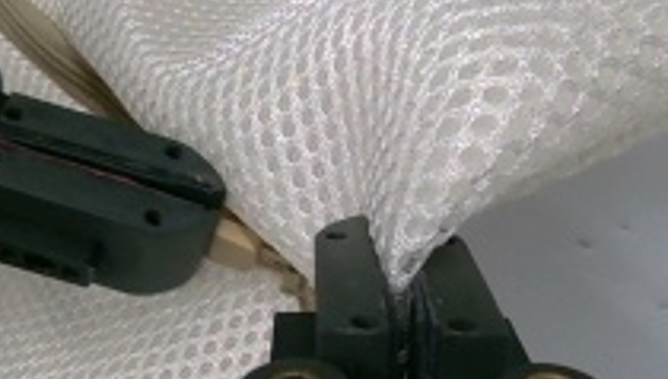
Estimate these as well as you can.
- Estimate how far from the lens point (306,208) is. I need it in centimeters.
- Roughly 11.2 centimeters
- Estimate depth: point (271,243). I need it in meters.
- Roughly 0.116 meters
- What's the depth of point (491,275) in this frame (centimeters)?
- Roughly 17.0 centimeters
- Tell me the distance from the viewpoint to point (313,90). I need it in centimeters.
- Roughly 11.5 centimeters
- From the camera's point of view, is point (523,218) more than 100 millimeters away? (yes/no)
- Yes
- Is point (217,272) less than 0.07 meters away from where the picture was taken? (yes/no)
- No
